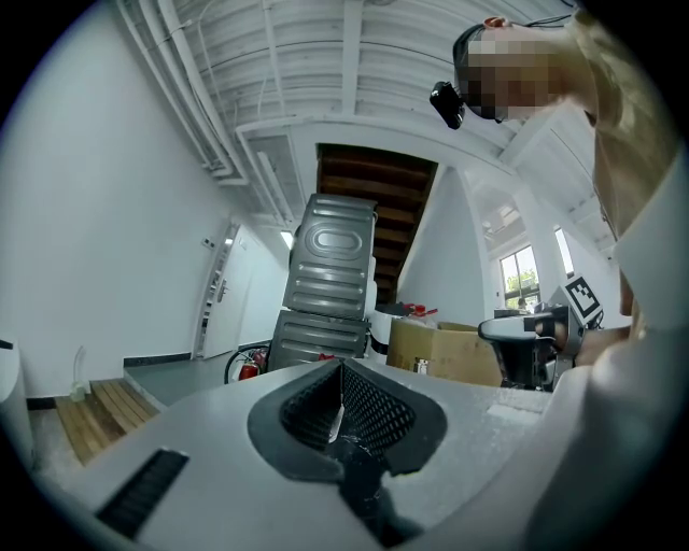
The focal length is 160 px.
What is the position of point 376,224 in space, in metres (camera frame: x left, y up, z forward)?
(-0.393, 0.673, 1.968)

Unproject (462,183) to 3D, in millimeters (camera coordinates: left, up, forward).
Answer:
(-1086, 875, 1186)

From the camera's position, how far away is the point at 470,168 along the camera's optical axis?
1.193m

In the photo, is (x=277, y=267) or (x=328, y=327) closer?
(x=328, y=327)

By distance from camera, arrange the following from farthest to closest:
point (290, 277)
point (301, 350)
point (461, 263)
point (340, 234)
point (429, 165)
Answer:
point (429, 165), point (461, 263), point (340, 234), point (290, 277), point (301, 350)

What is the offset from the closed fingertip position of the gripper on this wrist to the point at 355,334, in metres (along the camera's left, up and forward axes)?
(-0.052, -0.260, 0.760)

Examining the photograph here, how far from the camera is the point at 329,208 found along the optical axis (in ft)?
3.472

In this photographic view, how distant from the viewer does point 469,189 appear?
3.839 feet

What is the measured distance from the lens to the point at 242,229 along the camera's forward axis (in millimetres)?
2201

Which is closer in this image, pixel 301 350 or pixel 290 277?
pixel 301 350

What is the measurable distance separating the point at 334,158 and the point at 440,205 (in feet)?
4.143

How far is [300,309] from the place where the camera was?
88.5 centimetres

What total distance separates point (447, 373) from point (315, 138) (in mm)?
1966

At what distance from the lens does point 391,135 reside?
1108mm

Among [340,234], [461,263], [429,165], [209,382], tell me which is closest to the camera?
[340,234]

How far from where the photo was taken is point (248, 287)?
2.610 metres

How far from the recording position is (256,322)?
2969 millimetres

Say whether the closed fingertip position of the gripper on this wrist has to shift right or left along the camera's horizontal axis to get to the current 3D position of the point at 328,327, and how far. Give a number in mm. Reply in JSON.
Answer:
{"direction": "left", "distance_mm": 96}

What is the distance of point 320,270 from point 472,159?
1.744m

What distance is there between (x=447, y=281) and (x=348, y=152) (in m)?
1.667

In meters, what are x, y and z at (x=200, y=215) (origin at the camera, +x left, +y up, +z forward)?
(1.731, 0.747, 1.501)

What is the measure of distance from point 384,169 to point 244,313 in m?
3.014

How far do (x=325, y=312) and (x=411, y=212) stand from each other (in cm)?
168.0

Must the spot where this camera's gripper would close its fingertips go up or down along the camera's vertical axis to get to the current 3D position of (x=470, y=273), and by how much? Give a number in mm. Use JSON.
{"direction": "up", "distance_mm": 83}

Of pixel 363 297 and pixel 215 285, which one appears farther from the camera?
pixel 215 285

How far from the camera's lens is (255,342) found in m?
2.954

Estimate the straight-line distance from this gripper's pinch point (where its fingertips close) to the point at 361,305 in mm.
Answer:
815
